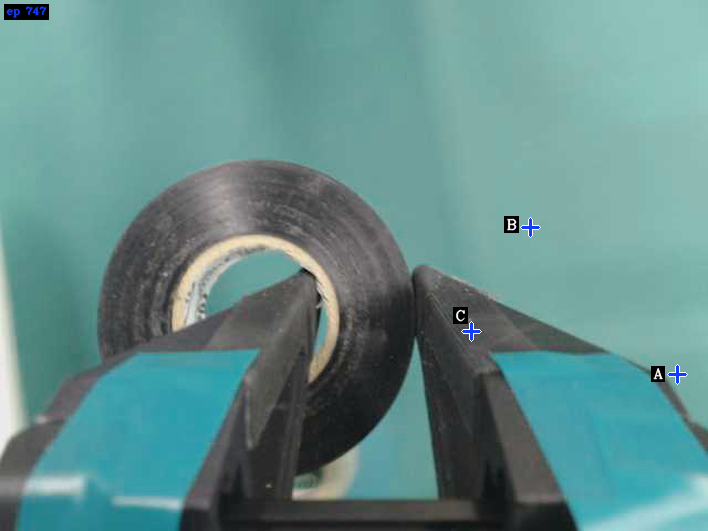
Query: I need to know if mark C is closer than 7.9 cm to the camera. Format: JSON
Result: {"result": false}
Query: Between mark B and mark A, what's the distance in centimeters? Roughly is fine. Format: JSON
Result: {"result_cm": 7}
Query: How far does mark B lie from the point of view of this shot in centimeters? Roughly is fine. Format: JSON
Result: {"result_cm": 24}
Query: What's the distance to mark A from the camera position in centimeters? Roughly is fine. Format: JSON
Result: {"result_cm": 24}
